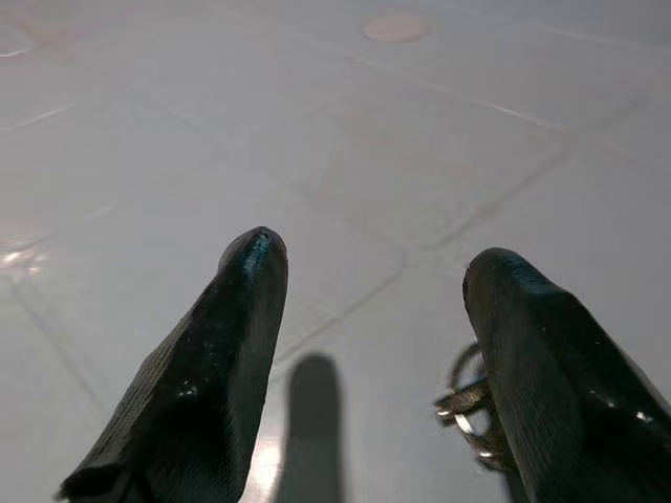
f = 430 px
What distance separates point (266, 457) from the camera? Reply in plain English.
Answer:
Point (266, 457) appears at a camera distance of 11.4 cm.
Tell me how far it is between point (87, 414) and point (266, 457). Reply in plain English.
Answer:
distance from point (87, 414) to point (266, 457) is roughly 5.7 cm
Guess how far point (282, 405) is from the lens. Reply in plain English.
Answer:
From where the picture was taken, point (282, 405) is about 12.4 cm away.
Work out which of point (251, 312) and point (79, 100) is closer to the camera. Reply in plain English.
Answer:
Weighing point (251, 312) against point (79, 100) for camera distance, the nearer is point (251, 312).
Of point (369, 143) and point (87, 414), which has the smaller depth? Reply in plain English.
Answer:
Comparing how far point (369, 143) and point (87, 414) are from the camera, the nearer is point (87, 414).
Along the viewing direction, how far away is point (514, 30)? Reply in plain English.
Answer:
From where the picture was taken, point (514, 30) is about 29.3 cm away.
